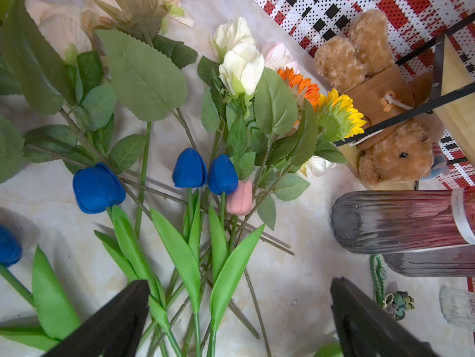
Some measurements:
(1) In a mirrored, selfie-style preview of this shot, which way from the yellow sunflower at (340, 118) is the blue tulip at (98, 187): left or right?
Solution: right
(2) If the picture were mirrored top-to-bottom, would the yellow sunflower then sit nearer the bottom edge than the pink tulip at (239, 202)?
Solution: yes
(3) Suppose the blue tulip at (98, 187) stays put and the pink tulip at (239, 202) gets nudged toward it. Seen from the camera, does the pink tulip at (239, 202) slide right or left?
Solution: left
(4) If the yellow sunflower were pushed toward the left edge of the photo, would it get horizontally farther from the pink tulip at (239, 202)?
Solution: no
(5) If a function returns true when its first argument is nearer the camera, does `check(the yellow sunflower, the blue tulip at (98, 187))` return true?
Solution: no
